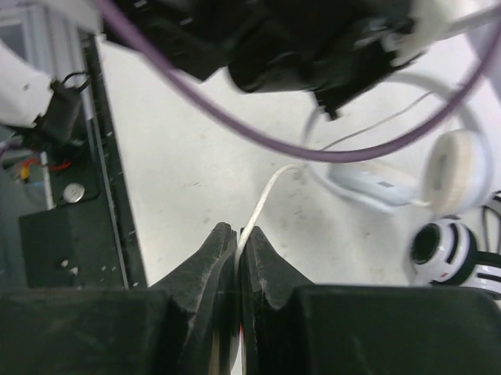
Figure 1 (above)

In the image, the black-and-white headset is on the right.
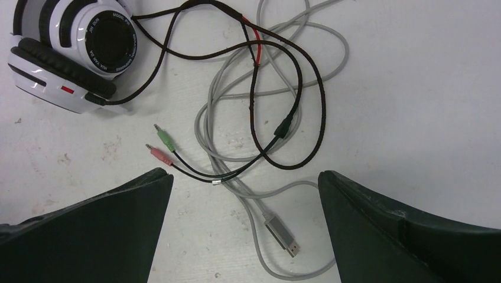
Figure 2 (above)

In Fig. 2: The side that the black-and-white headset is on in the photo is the left.
